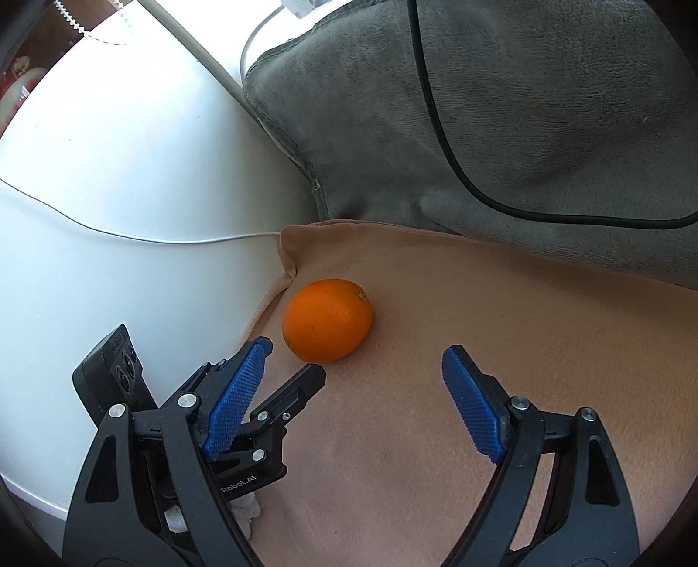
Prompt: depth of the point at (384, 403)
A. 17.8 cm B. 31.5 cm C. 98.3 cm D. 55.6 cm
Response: A

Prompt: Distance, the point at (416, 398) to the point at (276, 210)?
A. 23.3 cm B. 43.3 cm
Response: A

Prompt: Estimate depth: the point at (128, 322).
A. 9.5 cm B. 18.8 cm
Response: B

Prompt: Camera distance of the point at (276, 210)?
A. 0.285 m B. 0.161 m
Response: A

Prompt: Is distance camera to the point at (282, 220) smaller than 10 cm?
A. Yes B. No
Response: B

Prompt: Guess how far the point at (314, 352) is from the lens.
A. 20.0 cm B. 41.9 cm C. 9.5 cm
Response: A

